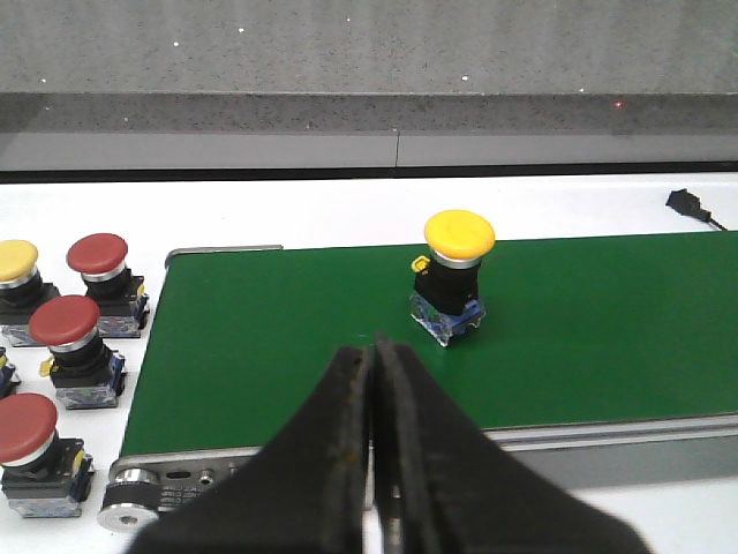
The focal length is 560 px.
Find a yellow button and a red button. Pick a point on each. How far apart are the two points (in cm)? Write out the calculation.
Yellow button: at (457, 233), depth ≈ 30.2 cm
Red button: at (27, 412), depth ≈ 28.8 cm
Difference across the image ≈ 23.8 cm
Depth difference = 30.2 - 28.8 = 1.4 cm
Straight-line distance = √(difference across the image² + depth difference²) = √(23.8² + 1.4²) = 23.8 cm
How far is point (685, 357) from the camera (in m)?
0.330
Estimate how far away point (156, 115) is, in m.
0.523
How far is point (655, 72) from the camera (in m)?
0.567
